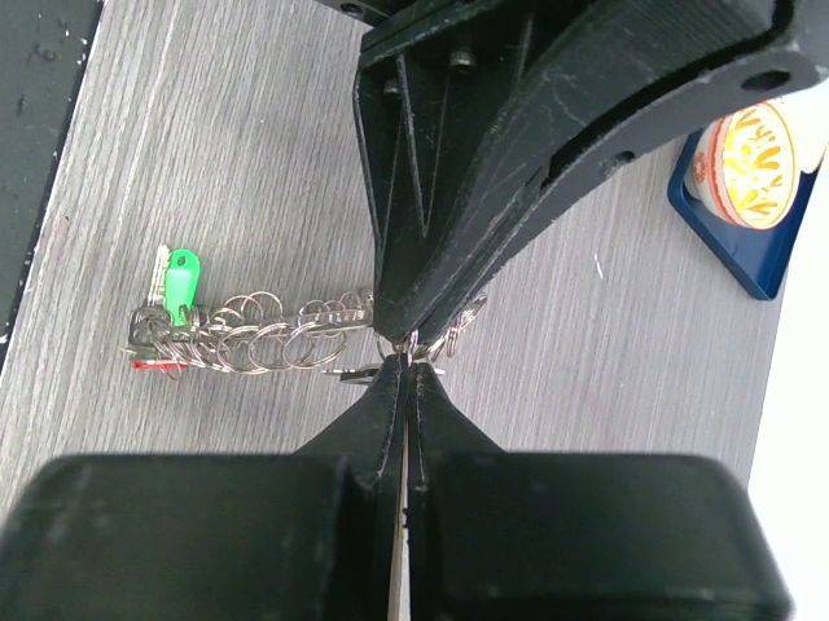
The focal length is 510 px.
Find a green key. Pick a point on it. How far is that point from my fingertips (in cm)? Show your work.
Where the fingertips would meet: at (406, 371), depth ≈ 14.9 cm
Green key: at (185, 265), depth ≈ 25.9 cm
Ahead = object depth − fingertip depth = 25.9 − 14.9 = 11.0 cm
Right of the fingertips ≈ -11.5 cm
Down from the fingertips ≈ -4.1 cm
Straight-line distance = √(ahead² + right² + down²) = √(11.0² + (-11.5)² + (-4.1)²) = 16.4 cm
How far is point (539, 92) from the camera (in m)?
0.094
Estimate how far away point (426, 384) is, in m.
0.118
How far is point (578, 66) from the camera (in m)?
0.088
